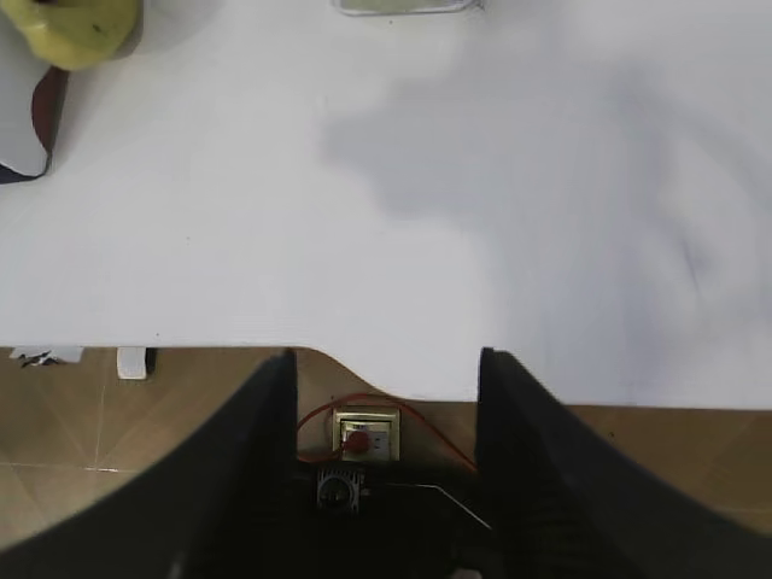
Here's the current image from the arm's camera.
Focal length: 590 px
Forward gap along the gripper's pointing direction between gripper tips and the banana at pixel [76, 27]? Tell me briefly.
I'd say 8.9 inches.
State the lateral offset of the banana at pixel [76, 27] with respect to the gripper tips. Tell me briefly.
For the banana at pixel [76, 27]: 5.9 inches to the left.
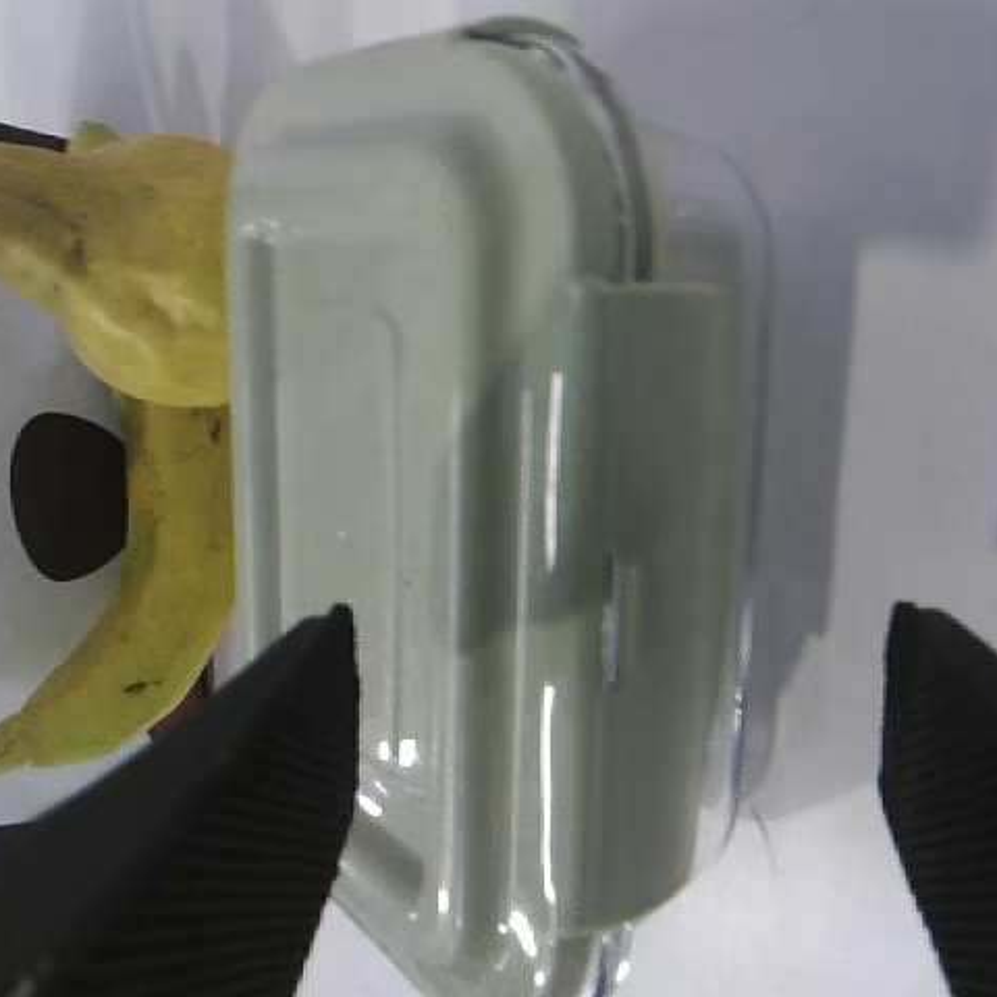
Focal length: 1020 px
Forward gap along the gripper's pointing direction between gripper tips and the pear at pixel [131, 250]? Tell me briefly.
I'd say 5.8 inches.
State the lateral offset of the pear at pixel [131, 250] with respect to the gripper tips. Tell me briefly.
For the pear at pixel [131, 250]: 4.4 inches to the left.
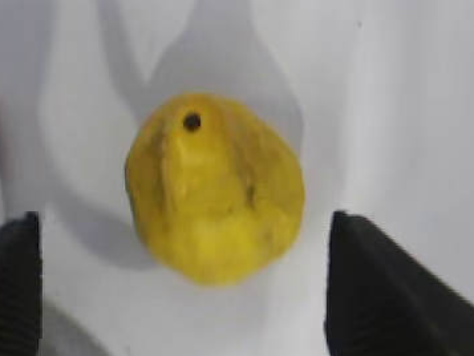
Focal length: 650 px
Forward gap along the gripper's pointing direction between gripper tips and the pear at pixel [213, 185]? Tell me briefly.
I'd say 3.4 inches.
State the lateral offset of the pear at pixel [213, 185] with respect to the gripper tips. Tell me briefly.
For the pear at pixel [213, 185]: 0.5 inches to the right.
